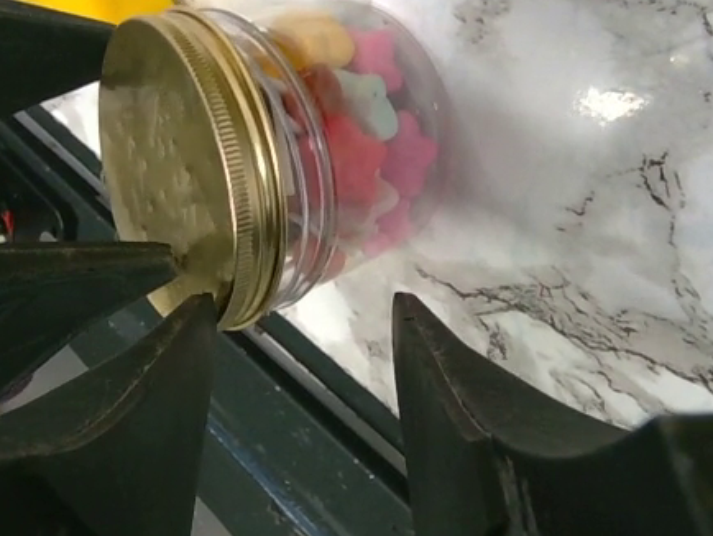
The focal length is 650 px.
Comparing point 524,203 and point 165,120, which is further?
point 524,203

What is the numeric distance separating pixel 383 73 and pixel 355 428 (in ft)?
0.495

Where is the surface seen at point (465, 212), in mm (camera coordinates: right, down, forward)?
(32, -16, 191)

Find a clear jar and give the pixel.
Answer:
(308,76)

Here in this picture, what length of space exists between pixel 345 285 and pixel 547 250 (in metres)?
0.082

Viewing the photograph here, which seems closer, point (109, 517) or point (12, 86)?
point (109, 517)

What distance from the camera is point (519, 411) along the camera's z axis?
3.22 inches

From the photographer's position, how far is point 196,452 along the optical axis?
0.121 metres

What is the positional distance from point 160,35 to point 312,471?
0.210 metres

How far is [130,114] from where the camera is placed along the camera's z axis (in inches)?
6.46

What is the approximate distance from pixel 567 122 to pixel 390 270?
3.14 inches

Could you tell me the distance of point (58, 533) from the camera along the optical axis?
0.061 metres

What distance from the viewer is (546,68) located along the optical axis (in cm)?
15.9

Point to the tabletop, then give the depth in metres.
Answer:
[653, 157], 0.151 metres

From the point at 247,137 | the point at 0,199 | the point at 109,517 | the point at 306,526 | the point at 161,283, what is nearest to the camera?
the point at 109,517

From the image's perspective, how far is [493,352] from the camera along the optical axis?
0.202 metres

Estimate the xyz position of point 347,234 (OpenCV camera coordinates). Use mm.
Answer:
(-2, -9, 167)

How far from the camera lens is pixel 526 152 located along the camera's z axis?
17.1 centimetres

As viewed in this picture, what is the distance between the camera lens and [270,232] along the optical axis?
142 mm
